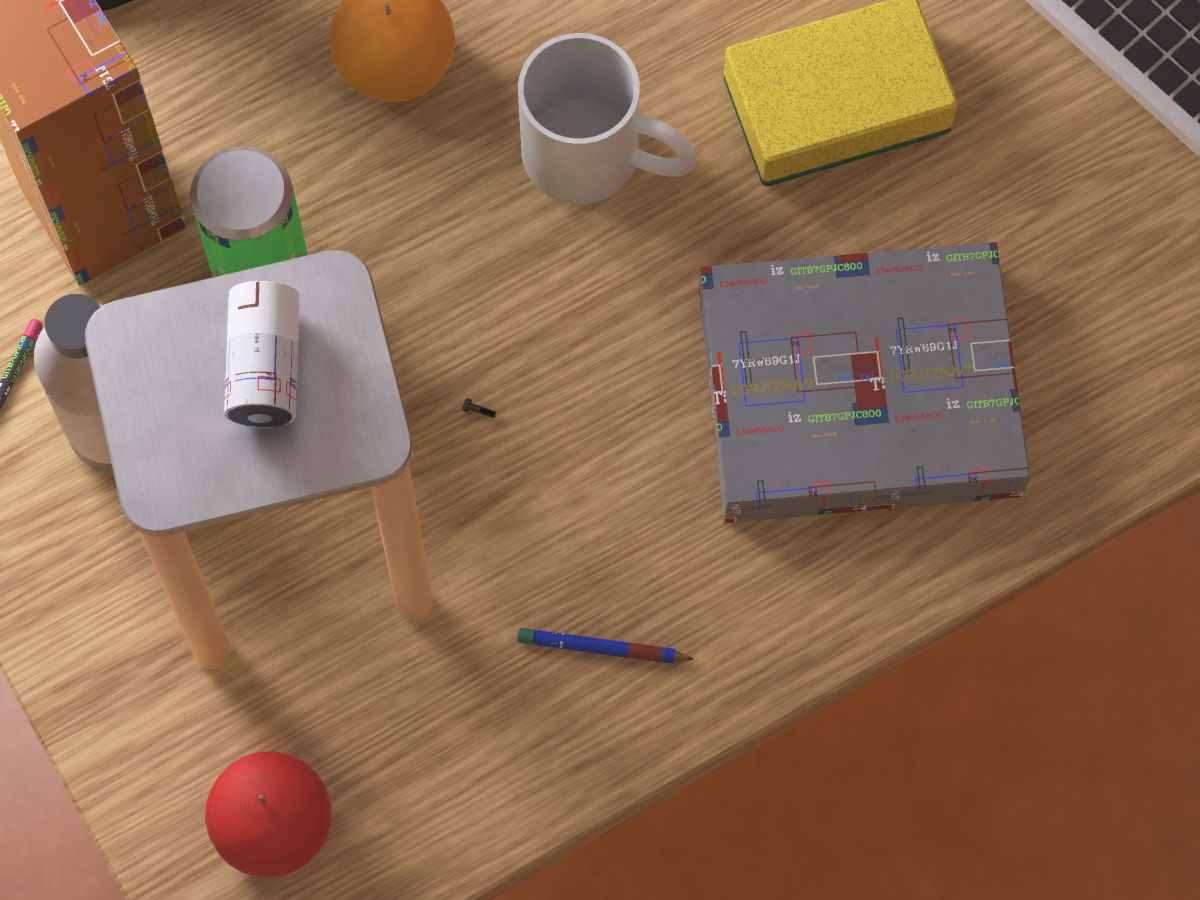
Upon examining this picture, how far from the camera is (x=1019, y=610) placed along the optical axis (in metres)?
2.72

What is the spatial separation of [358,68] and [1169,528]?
3.817 ft

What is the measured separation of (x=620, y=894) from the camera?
2638mm

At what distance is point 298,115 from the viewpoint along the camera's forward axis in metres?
1.83

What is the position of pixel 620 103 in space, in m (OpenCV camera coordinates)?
(0.011, -0.194, 1.814)

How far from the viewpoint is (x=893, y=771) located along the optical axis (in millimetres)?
2671

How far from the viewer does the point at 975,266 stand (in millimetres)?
1767

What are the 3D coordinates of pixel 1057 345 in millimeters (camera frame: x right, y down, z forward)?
(252, -58, 1789)

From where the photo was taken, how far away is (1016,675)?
106.20 inches

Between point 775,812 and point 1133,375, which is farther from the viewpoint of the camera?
point 775,812

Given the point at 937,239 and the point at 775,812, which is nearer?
the point at 937,239

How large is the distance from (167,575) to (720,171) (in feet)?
1.43

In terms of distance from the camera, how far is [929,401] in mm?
1742

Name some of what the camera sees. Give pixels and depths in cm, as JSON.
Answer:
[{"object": "sponge", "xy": [839, 90], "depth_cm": 179.9}]

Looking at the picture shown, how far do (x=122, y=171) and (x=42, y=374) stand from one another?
121 mm

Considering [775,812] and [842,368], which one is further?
[775,812]

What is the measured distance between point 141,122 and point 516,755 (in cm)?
38.4

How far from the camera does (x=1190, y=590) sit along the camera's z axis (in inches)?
107.15
